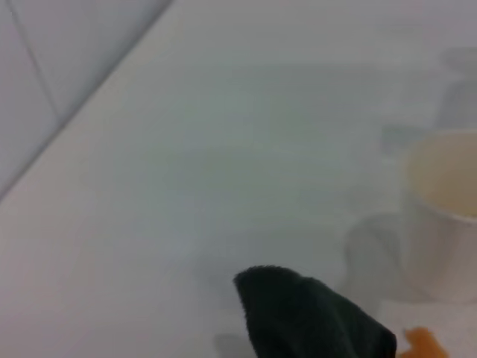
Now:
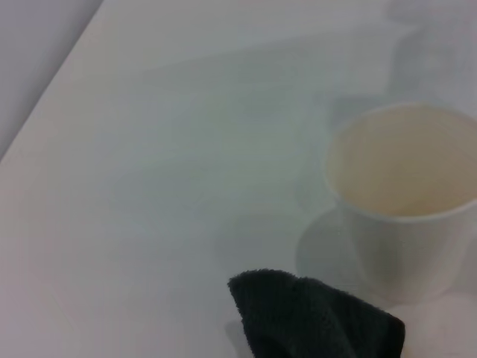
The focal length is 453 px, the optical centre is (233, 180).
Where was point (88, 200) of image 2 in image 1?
[154, 165]
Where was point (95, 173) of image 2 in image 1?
[163, 143]
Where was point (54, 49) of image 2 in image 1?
[131, 28]
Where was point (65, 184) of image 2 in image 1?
[134, 148]
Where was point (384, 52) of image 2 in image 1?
[443, 90]
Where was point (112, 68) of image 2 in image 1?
[185, 56]
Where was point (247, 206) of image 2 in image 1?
[302, 197]
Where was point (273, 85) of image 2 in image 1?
[335, 99]
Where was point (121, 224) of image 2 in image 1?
[183, 191]
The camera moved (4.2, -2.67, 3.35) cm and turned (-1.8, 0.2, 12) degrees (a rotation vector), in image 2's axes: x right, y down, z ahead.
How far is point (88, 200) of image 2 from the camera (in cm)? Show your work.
Same point in image 1: (154, 165)
Lens distortion: small
With the camera's turn undone = (154, 165) rotated by (1.8, -0.2, -12) degrees = (149, 168)
Shift in x = 149 - 88 = 61 px
Pixels from centre = 149 - 233 = -84 px
Depth = (focal length * move right - pixels from centre * move ahead) / shift = (453 * 4.2 - (-84) * 3.35) / 61 = (1902.6 - (-281.4)) / 61 = 2184 / 61 = 35.8 cm
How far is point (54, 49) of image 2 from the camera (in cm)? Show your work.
Same point in image 1: (131, 28)
Lens distortion: small
With the camera's turn undone = (131, 28) rotated by (1.8, -0.2, -12) degrees = (97, 37)
Shift in x = 97 - 54 = 43 px
Pixels from centre = 97 - 233 = -136 px
Depth = (focal length * move right - pixels from centre * move ahead) / shift = (453 * 4.2 - (-136) * 3.35) / 43 = (1902.6 - (-455.6)) / 43 = 2358.2 / 43 = 54.8 cm
